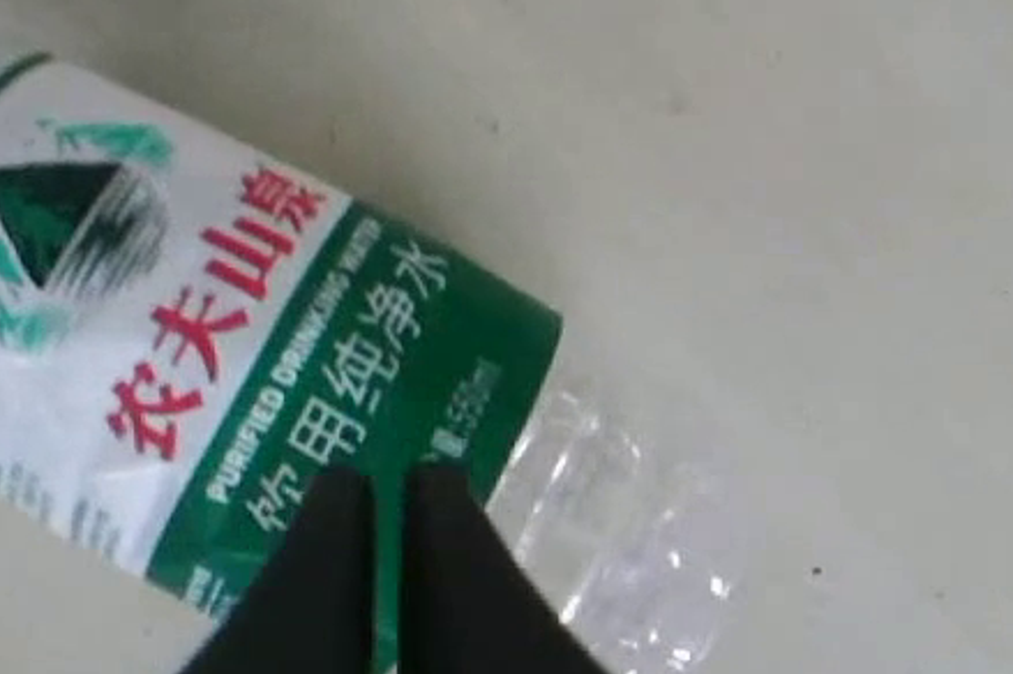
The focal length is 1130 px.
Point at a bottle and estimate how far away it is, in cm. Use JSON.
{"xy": [614, 562], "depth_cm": 20.9}
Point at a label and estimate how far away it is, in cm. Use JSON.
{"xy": [123, 319], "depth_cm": 16.7}
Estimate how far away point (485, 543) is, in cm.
9.8
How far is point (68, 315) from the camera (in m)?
0.17
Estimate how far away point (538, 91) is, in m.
0.20
